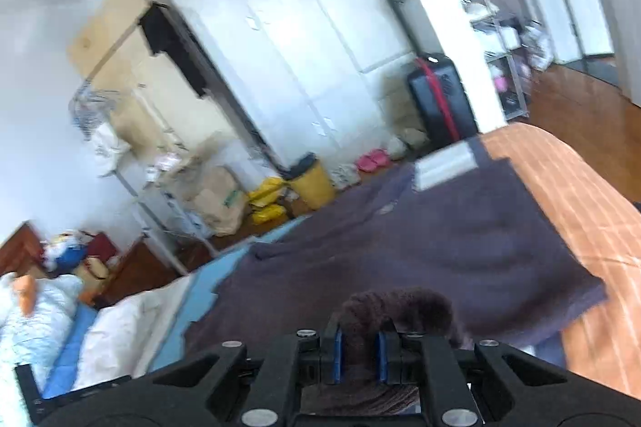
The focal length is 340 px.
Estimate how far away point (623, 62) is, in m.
1.250
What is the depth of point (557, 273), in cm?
35.7
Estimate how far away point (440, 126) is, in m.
1.288
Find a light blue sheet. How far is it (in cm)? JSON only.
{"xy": [200, 296], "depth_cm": 84.4}
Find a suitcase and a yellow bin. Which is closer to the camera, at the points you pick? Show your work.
Suitcase: pixel (440, 99), depth ≈ 121.5 cm
Yellow bin: pixel (314, 186), depth ≈ 179.8 cm
Comparison: 121.5 < 179.8
Closer: suitcase
